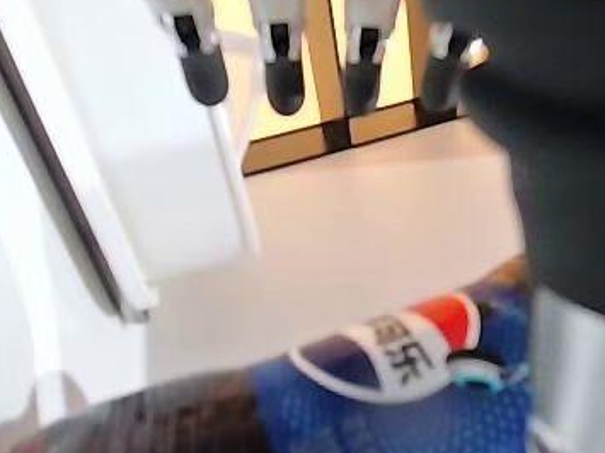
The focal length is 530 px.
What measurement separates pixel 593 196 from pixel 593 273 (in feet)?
0.037

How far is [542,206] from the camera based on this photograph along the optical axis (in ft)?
0.210

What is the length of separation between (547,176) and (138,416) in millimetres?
111

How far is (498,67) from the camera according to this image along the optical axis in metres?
0.062

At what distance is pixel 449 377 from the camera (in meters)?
0.127

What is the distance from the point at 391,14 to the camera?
16.9 centimetres

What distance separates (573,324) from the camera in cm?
7.0

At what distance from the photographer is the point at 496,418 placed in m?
0.122

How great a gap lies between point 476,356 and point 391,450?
0.032 metres

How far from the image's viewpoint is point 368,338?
13.9 cm

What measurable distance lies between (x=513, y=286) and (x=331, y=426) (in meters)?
0.066

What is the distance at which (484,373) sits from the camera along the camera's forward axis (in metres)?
0.127

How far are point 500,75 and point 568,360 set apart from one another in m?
0.042

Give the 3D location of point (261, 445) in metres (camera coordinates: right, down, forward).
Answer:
(-0.009, 0.051, 0.121)

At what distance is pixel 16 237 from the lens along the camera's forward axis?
0.202m

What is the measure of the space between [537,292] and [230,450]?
0.264 feet

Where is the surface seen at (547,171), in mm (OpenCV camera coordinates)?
(28, -6, 60)

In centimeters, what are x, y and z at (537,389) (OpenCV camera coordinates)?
(3.8, 2.6, 8.2)
